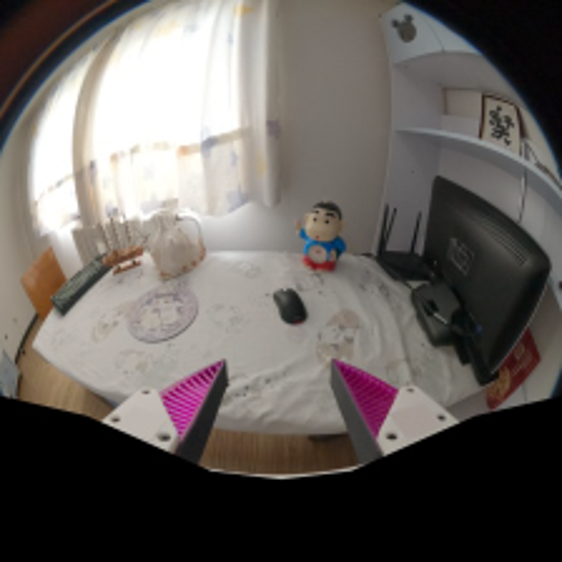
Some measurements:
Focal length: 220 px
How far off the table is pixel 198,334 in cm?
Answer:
0.0 cm
